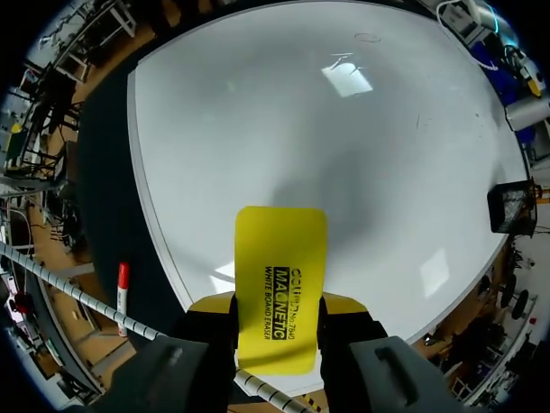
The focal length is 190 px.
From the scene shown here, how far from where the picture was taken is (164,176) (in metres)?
0.182

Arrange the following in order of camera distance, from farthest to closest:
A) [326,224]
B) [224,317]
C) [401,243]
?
1. [401,243]
2. [326,224]
3. [224,317]

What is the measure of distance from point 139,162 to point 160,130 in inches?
1.84

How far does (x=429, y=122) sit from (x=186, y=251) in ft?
1.101

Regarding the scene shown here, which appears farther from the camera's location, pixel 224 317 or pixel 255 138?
pixel 255 138

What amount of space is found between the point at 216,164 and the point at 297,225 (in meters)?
0.121

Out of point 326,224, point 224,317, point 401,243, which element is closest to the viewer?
point 224,317

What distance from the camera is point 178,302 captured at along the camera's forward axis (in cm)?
17.7

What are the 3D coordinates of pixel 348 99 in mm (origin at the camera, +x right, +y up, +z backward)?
(81, 120, -177)

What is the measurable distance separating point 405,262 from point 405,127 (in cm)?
15.6

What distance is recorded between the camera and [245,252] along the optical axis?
0.090m

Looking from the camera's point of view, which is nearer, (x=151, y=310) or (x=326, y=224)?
(x=326, y=224)

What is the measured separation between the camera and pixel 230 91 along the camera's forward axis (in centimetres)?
18.4

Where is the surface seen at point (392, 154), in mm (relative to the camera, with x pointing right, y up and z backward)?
(126, 57, -172)

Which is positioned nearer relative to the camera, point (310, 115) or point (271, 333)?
point (271, 333)

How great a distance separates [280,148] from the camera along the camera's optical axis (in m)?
0.177

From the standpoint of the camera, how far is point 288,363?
80 millimetres

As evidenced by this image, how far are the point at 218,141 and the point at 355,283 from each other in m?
0.200

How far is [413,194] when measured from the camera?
0.168 metres

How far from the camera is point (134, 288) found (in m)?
0.183

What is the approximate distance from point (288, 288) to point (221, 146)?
15.0 centimetres

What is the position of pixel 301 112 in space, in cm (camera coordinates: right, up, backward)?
(2.7, 9.7, -17.8)

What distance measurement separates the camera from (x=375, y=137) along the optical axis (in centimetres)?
17.3
